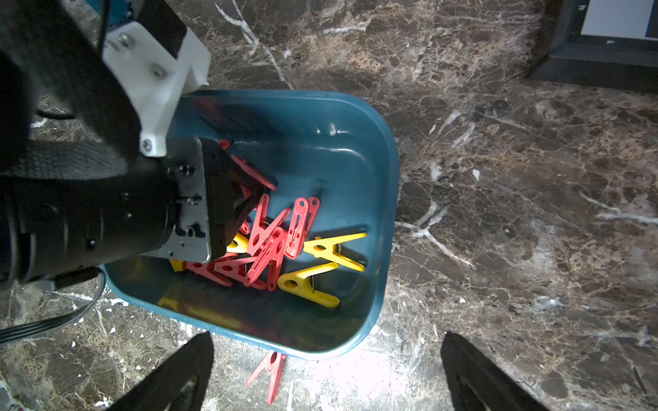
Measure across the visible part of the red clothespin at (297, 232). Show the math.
Physical span ≈ 5.4 cm
Edges: (289, 257), (309, 198)
Span in the image = √((309 - 289)² + (257 - 198)²) = 62 px
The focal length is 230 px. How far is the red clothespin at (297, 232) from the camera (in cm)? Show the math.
Depth = focal length · physical span / span in the image = 230 · 5.4 / 62 = 20.0 cm
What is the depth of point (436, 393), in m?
0.188
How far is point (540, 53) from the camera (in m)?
0.176
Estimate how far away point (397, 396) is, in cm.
19.5
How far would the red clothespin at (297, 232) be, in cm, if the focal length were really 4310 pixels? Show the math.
Depth = focal length · physical span / span in the image = 4310 · 5.4 / 62 = 375.4 cm
